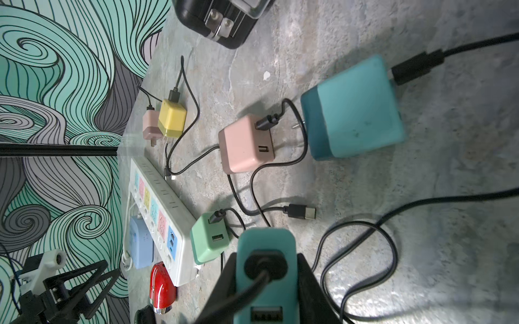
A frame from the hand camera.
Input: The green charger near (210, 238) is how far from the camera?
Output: That's 7.5 inches.
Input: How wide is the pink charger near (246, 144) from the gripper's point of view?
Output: Looks like 2.0 inches.
